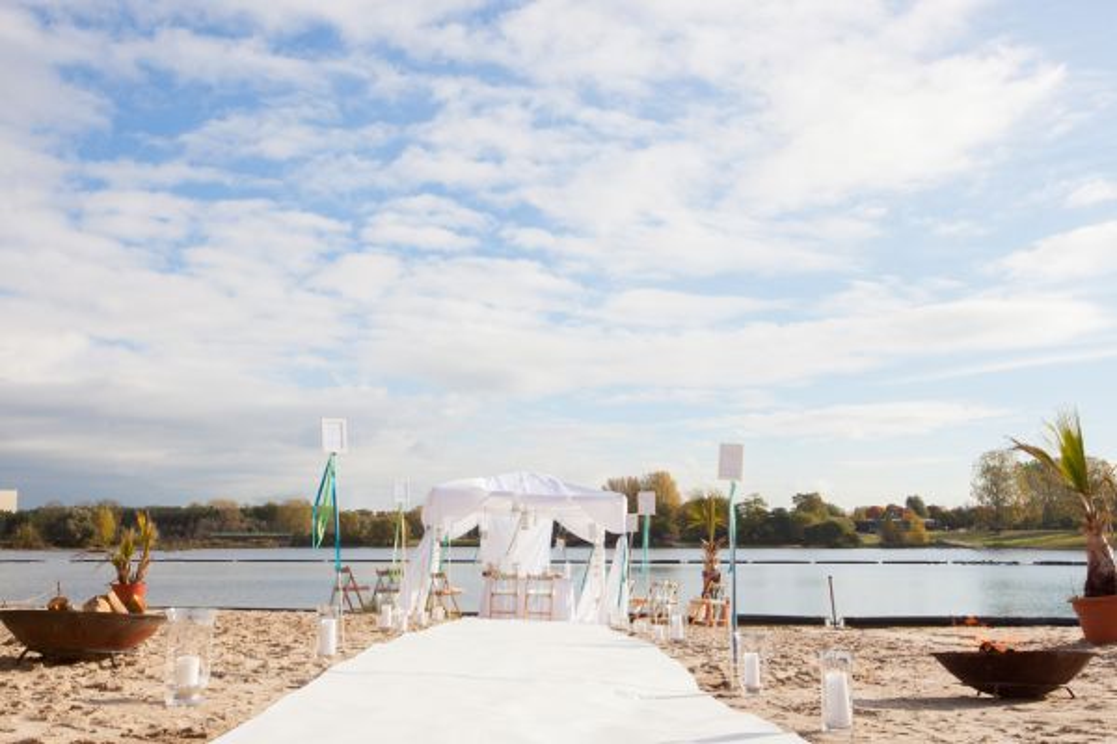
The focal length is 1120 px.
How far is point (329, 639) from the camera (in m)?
8.672
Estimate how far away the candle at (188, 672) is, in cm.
618.0
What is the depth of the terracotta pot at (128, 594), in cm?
950.4
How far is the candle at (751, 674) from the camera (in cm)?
719.1
